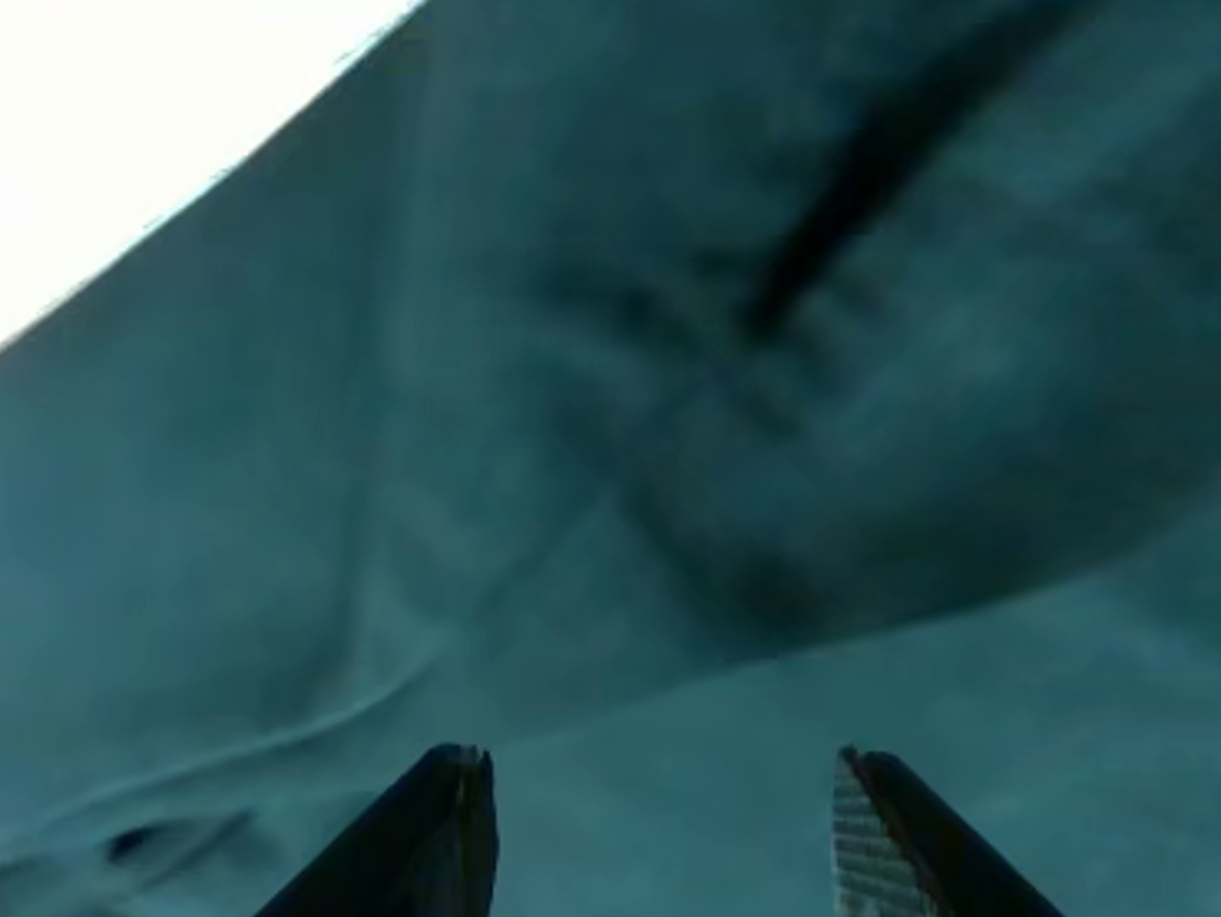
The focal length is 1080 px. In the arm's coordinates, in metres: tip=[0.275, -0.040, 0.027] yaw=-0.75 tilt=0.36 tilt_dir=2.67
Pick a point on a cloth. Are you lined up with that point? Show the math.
Cloth: at (948, 326)
Going straight down, the gripper lands at: (780, 534)
Offset right in the image ≈ 0.015 m
Offset up in the image ≈ 0.031 m
Image right, in the arm's axes = (cos(yaw), sin(yaw)) = (cos(-0.75), sin(-0.75)) = (0.732, -0.682)
Image up, in the arm's axes = (-sin(yaw), cos(yaw)) = (0.682, 0.732)
Move = offset right × image right + offset up × image up = 0.015 × (0.732, -0.682) + 0.031 × (0.682, 0.732) = (0.032, 0.012) m
Target = tip + move = (0.275, -0.040) + (0.032, 0.012) = (0.307, -0.028) m
Distance to move = √(0.032² + 0.012²) = 0.034 m
Lined up (within 0.02 m)? 0.034 ≥ 0.02, so no
